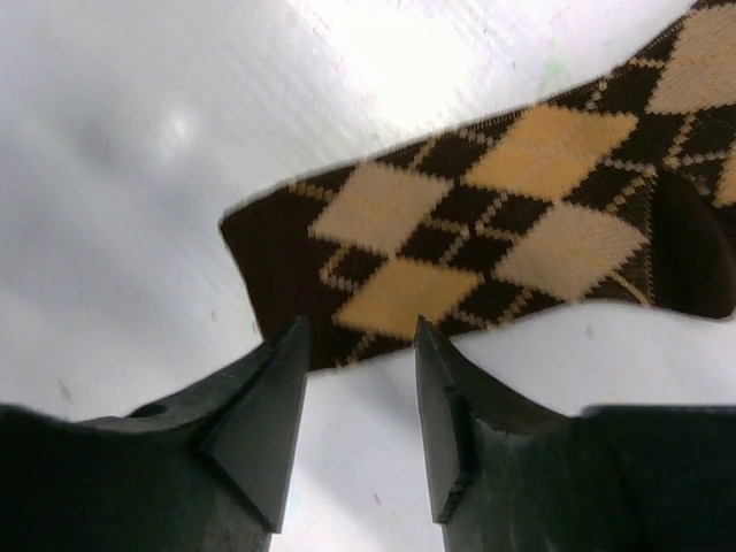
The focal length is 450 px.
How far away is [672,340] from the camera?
17.0 centimetres

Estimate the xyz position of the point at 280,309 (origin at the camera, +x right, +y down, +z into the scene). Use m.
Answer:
(-0.039, 0.014, 0.181)

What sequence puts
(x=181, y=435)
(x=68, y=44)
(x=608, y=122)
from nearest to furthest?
(x=181, y=435), (x=608, y=122), (x=68, y=44)

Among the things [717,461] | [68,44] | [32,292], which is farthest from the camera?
[32,292]

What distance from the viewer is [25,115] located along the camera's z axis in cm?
17.9

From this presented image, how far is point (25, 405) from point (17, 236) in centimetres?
8.0

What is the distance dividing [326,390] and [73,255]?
122mm

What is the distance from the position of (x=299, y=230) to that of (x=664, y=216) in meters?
0.129

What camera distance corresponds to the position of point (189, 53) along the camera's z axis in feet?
0.550

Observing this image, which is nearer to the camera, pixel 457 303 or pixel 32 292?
pixel 457 303

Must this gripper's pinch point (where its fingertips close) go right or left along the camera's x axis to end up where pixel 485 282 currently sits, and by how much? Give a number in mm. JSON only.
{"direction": "right", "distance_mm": 45}

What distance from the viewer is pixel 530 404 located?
0.081m

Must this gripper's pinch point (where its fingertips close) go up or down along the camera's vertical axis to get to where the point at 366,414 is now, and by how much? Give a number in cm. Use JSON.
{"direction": "down", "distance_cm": 4.1}

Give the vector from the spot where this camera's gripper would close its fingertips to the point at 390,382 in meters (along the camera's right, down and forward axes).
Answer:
(0.011, 0.026, 0.037)

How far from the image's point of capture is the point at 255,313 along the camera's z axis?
7.28 inches

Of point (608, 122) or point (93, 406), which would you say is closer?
point (608, 122)

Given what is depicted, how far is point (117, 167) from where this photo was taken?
0.590 ft

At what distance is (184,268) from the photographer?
186 mm

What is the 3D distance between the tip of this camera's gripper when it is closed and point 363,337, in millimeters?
29

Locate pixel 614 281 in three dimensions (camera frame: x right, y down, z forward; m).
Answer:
(0.084, 0.003, 0.160)

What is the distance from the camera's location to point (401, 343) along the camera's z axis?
0.579 feet

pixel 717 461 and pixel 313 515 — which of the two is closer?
pixel 717 461

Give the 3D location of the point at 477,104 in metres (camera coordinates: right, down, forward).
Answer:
(0.036, -0.060, 0.160)

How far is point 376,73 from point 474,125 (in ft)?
0.131

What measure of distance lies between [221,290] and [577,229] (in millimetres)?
139

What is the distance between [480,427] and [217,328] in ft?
0.491

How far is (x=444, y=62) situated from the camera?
0.521 ft
